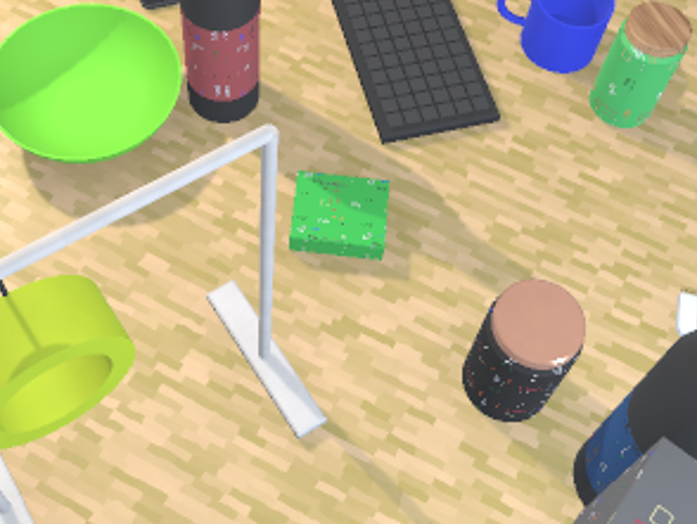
Please report the distance between the lens and the mug at column 567, row 5.
Depth: 115 cm.
Is the camera more than 110 cm away from the jar at column 522, row 349?
No
Compute the depth of the spot at pixel column 430, row 96 in camera coordinates.
Its depth is about 108 cm.
So how far away from us is the bottle at column 219, row 8 in this picture?
90 cm, roughly.
The spot at pixel column 209, row 46 — depth?
It's roughly 95 cm from the lens.
How far is the mug at column 567, row 5 from the bottle at column 219, row 8?
I get 44 cm.
Where along the depth axis is the spot at pixel column 548, row 375, counting from the camera?
Roughly 84 cm.
